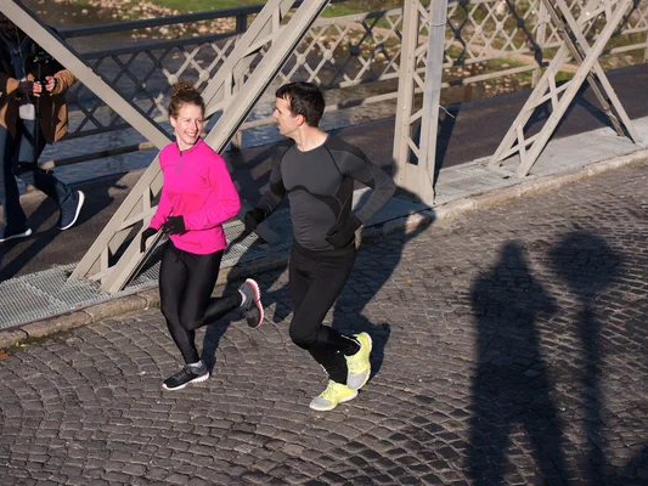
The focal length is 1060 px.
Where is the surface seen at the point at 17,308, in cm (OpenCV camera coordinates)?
(-221, 47, 767)

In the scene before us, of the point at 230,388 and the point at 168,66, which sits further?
the point at 168,66

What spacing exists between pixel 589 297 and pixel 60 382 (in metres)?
4.00

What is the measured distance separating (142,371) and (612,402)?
9.85 ft

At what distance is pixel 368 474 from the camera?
577 centimetres

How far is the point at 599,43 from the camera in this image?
439 inches

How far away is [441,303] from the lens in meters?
8.06

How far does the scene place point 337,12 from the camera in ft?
77.3

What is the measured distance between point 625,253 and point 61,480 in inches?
210

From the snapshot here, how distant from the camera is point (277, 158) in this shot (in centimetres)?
622

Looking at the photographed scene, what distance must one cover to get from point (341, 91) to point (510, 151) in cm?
615

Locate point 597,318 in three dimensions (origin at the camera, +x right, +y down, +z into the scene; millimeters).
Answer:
(2007, 558, 7775)

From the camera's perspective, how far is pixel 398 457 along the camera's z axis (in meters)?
5.93

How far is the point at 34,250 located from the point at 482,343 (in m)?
3.91

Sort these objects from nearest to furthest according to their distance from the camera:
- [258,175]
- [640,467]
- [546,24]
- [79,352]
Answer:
[640,467]
[79,352]
[258,175]
[546,24]

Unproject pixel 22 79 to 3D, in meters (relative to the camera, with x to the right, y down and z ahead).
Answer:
(-2.45, -1.33, 8.63)

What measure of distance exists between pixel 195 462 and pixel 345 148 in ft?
6.39

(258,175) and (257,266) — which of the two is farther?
(258,175)

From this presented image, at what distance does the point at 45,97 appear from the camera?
28.8ft

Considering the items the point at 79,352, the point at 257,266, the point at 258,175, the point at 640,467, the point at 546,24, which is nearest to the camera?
the point at 640,467

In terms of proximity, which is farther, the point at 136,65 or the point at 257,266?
the point at 136,65

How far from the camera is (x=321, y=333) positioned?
6246 millimetres

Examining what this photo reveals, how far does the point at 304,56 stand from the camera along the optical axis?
40.6 feet
